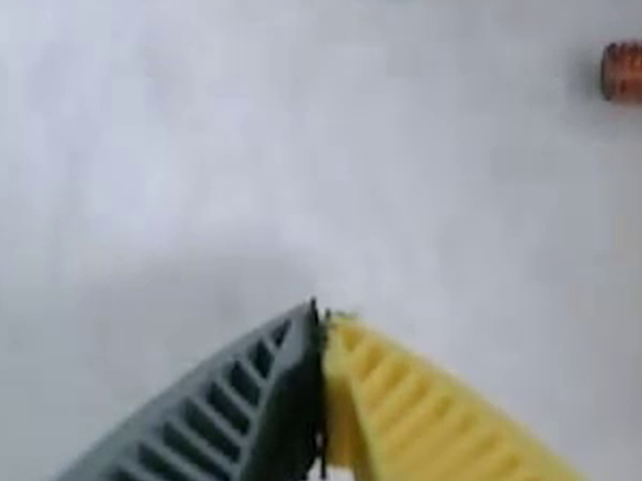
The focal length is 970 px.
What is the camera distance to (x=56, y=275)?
14.1cm

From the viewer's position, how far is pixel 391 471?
10.2 cm

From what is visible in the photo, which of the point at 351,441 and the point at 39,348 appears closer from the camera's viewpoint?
the point at 351,441

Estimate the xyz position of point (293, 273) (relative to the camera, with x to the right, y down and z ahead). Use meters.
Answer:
(-0.004, 0.005, 0.138)

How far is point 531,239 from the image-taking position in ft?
0.448

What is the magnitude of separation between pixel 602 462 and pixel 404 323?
3.3 centimetres

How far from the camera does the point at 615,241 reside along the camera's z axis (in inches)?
5.36

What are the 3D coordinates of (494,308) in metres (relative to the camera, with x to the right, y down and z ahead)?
(0.024, 0.010, 0.137)

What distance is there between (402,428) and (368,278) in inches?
1.33

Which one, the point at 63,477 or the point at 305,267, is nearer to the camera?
the point at 63,477

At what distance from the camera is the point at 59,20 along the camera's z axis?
0.142m

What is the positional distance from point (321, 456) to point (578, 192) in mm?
51

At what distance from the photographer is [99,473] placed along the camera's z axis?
102 mm

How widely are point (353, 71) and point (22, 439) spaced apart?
69mm

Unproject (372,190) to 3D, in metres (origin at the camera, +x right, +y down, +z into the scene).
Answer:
(0.007, -0.007, 0.138)

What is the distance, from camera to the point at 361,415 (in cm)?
11.0

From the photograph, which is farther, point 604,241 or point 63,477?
point 604,241

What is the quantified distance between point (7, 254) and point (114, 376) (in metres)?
0.023

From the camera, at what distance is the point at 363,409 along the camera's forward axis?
11.1 centimetres

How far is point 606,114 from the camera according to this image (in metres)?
0.136

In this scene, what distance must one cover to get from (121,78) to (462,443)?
7.3cm
